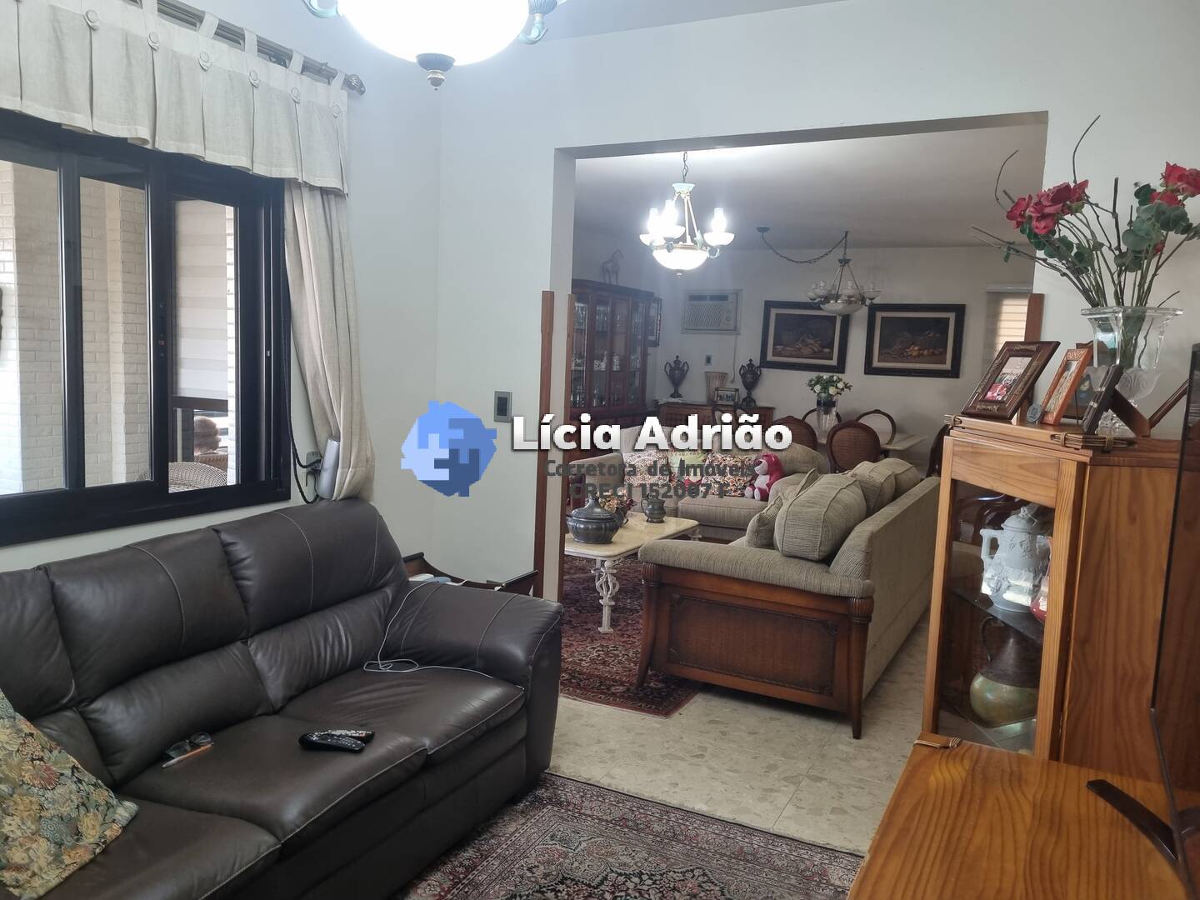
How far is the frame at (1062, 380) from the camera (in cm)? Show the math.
Endpoints: (1084, 345), (1046, 425)
Real span ≈ 22.9 cm
Span in the image = √((1084 − 1046)² + (425 − 345)²) = 89 px
Focal length ≈ 900 px
Distance = focal length × real span ÷ span in the image = 900 × 22.9 ÷ 89 = 231.6 cm
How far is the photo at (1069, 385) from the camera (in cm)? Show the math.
Endpoints: (1083, 345), (1046, 425)
Real span ≈ 22.6 cm
Span in the image = √((1083 − 1046)² + (425 − 345)²) = 88 px
Distance = focal length × real span ÷ span in the image = 900 × 22.6 ÷ 88 = 231.1 cm
